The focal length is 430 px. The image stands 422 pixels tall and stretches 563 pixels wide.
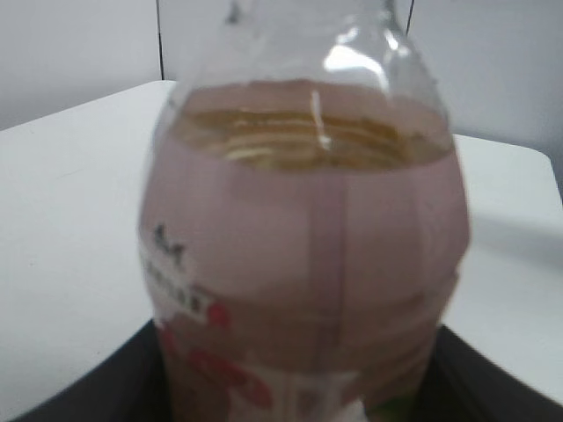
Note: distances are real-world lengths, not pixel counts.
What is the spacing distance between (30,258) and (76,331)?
0.071 metres

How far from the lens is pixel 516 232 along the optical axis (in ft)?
1.038

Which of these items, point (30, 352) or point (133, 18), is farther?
point (133, 18)

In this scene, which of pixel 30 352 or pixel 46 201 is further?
pixel 46 201

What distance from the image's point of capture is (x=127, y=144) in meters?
0.405

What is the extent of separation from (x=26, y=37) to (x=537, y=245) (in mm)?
504

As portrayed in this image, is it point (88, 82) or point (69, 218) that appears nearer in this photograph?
point (69, 218)

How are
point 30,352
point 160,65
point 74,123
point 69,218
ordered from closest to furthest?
point 30,352 < point 69,218 < point 74,123 < point 160,65

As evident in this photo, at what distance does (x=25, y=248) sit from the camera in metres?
0.269

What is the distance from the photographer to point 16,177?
0.337 m

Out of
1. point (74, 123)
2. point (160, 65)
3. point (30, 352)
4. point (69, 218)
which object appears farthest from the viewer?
point (160, 65)

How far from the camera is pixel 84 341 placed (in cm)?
21.4

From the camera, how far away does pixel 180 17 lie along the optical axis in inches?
22.14

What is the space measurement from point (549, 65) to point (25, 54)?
52.9 cm

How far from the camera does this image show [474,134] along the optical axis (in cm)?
48.4

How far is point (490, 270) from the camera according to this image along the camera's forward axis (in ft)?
0.904

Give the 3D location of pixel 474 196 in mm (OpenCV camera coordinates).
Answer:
(157, -2, 359)

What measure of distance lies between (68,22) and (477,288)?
19.01 inches

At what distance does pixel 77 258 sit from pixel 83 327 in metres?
0.059

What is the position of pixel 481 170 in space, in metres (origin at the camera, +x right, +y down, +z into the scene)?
(0.183, -0.026, 0.403)

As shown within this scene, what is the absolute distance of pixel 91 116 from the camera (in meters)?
0.452

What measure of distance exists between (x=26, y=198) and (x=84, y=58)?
10.33 inches

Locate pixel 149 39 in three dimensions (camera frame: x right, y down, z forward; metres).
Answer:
(-0.179, -0.214, 0.581)
